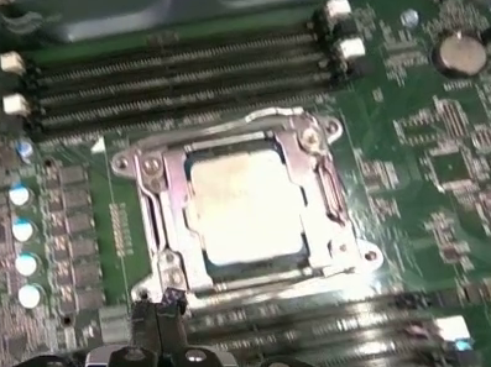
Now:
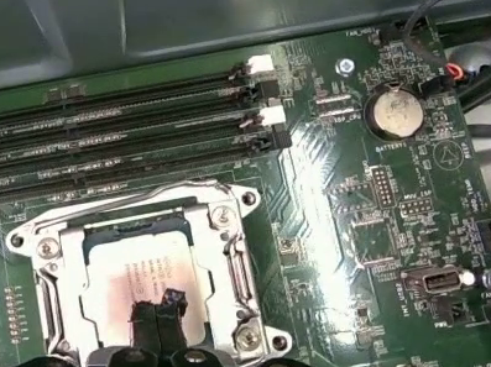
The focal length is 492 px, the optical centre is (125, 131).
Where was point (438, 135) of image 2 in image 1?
out of view
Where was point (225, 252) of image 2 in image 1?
[315, 171]
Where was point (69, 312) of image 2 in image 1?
[173, 223]
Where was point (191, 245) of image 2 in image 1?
[283, 163]
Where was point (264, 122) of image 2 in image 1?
[344, 56]
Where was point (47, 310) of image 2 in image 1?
[151, 223]
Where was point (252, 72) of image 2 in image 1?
[332, 14]
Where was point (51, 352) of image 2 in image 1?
[156, 261]
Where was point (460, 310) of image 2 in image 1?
out of view
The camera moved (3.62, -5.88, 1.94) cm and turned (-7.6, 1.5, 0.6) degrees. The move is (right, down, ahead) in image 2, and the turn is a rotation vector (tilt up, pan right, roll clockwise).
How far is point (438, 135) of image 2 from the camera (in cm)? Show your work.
In image 1: out of view, so can't triangulate
Estimated depth ~ 20.3 cm
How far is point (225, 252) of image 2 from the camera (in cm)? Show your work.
In image 1: (315, 171)
Lens distortion: small
Without the rotation = (315, 171) rotated by (7.6, -1.5, -0.6) degrees = (300, 104)
Shift in y = 104 - 252 = -148 px
Pixels from centre = 104 - 131 = -27 px
Depth = (focal length * move down - pixels from centre * move ahead) / shift = (492 * (-5.88) - (-27) * 1.94) / (-148) = (-2892.96 - (-52.38)) / (-148) = -2840.58 / (-148) = 19.2 cm
